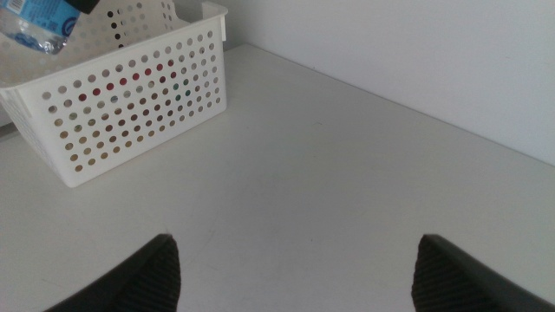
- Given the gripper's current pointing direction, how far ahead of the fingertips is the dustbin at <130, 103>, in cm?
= 34.9
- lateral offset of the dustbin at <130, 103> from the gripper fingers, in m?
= left 0.178
